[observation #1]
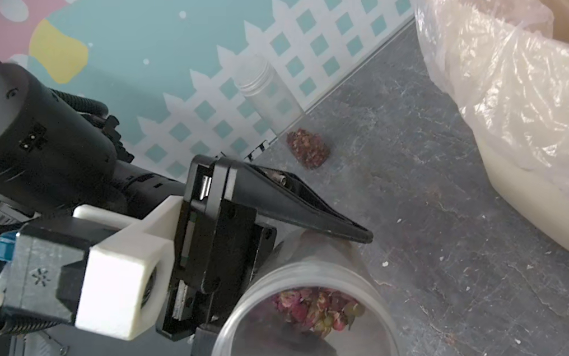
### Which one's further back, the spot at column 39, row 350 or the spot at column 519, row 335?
spot at column 39, row 350

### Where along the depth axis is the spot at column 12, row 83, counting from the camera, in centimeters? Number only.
21.6

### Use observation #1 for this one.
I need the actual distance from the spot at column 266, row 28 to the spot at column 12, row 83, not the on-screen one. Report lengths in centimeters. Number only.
53.6

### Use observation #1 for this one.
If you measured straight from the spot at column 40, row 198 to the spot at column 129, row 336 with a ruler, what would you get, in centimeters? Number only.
11.9

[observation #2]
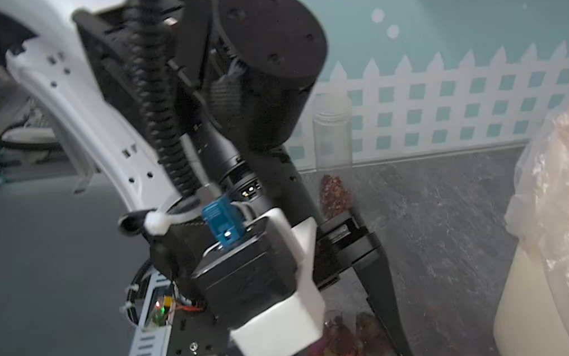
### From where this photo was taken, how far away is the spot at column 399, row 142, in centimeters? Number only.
76.5

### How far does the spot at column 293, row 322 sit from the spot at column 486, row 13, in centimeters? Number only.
67.4

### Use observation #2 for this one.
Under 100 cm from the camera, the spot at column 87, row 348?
Yes.

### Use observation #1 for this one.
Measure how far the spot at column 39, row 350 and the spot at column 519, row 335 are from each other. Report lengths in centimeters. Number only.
86.2

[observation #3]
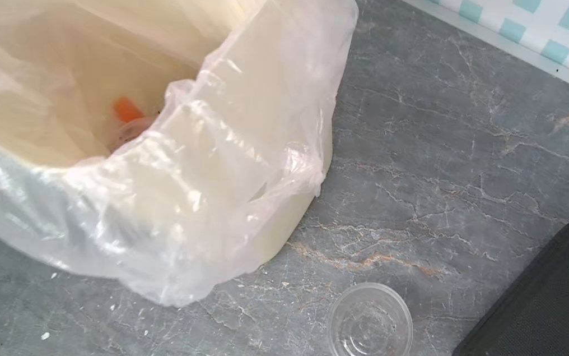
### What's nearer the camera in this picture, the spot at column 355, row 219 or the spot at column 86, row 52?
spot at column 86, row 52

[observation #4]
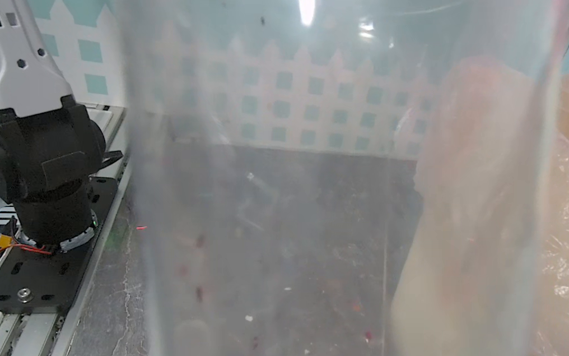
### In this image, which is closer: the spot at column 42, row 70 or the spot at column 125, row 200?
spot at column 42, row 70

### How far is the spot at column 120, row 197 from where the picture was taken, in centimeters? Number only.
53.2

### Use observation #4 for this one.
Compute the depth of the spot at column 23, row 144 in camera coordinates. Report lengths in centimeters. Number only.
35.2

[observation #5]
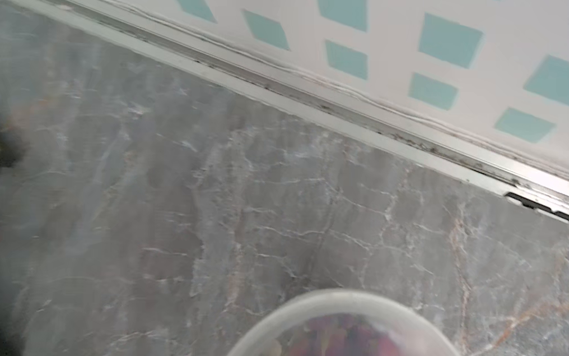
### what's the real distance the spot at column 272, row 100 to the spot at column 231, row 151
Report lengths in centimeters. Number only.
4.0

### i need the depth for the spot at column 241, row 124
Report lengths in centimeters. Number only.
24.8

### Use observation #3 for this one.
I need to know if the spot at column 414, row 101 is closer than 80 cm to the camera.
Yes.

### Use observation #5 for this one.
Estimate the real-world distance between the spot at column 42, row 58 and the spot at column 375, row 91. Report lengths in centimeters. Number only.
22.5

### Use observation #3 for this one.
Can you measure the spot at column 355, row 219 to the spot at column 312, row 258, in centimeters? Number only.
6.1

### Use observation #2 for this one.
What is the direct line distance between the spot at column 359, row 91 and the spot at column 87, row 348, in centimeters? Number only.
56.2

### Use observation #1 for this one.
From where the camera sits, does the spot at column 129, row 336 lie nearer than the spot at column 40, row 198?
Yes.

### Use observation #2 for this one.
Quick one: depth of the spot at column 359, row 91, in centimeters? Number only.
70.7

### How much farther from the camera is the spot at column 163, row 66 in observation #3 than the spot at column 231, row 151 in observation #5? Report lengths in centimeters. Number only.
16.3

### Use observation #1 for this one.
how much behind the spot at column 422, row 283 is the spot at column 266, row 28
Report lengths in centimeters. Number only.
28.4

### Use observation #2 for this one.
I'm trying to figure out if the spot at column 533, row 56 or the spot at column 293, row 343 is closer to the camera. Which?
spot at column 293, row 343

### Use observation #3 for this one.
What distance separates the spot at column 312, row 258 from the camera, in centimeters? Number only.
39.9

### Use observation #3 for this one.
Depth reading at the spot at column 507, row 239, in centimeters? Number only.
36.5

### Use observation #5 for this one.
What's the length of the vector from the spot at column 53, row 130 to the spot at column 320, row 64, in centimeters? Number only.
17.7

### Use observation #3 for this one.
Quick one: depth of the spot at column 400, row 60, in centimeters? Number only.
47.6

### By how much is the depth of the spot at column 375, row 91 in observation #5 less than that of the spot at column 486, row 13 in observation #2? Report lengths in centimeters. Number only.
35.9

